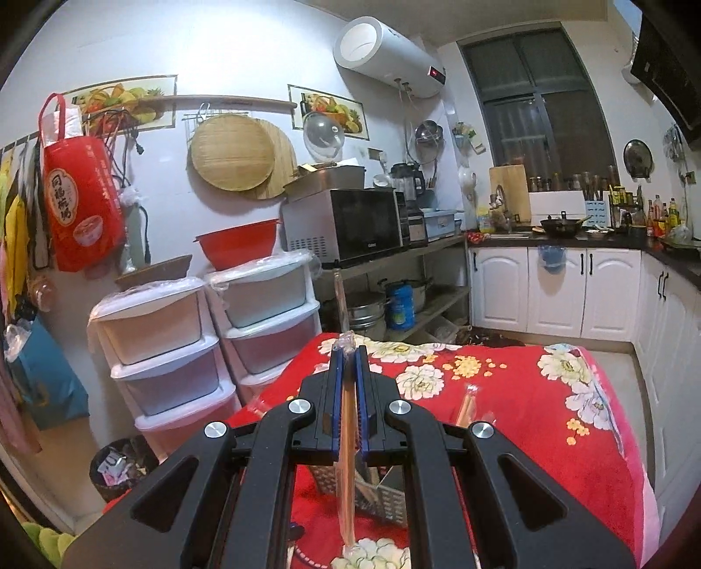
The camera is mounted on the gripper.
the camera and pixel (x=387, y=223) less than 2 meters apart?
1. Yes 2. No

1. Yes

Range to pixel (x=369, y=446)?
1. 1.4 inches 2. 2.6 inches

2. 2.6 inches

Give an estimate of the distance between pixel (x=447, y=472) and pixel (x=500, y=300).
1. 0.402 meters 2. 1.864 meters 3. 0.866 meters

2. 1.864 meters

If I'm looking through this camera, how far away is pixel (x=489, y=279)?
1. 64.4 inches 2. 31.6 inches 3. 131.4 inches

1. 64.4 inches

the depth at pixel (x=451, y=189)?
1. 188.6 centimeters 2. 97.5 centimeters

1. 188.6 centimeters

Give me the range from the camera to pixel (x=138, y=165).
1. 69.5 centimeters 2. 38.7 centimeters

1. 69.5 centimeters

